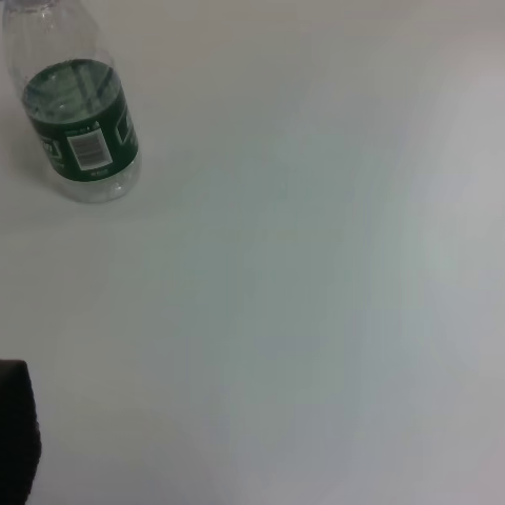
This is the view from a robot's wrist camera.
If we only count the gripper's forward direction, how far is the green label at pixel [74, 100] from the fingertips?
To be level with the green label at pixel [74, 100], the gripper must still advance 27.5 cm.
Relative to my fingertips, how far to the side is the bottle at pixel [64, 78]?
The side offset from the fingertips to the bottle at pixel [64, 78] works out to 12.1 cm left.
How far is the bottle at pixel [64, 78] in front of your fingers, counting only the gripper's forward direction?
In the gripper's forward direction, the gap from the tips to the bottle at pixel [64, 78] measures 27.2 cm.
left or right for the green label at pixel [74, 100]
For alignment with the green label at pixel [74, 100], the direction of travel is left.
